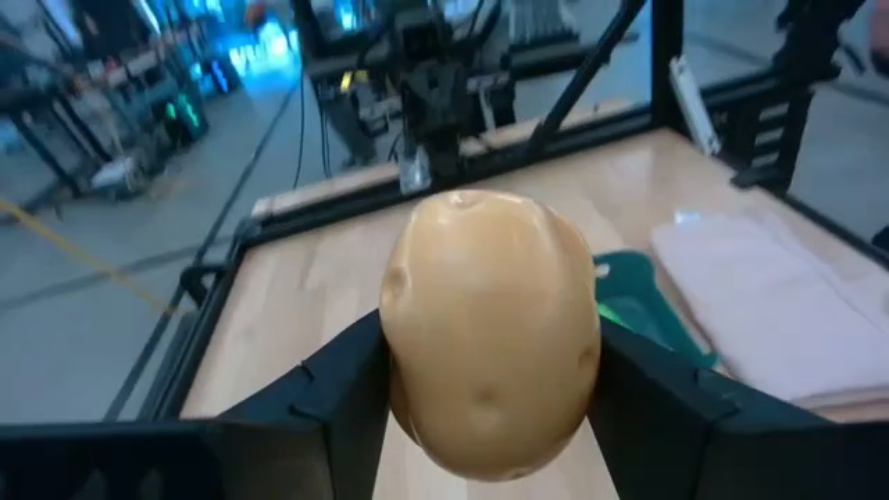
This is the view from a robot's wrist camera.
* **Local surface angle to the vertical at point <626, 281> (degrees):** 15°
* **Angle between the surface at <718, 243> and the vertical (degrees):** 87°
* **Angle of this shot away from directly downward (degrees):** 55°
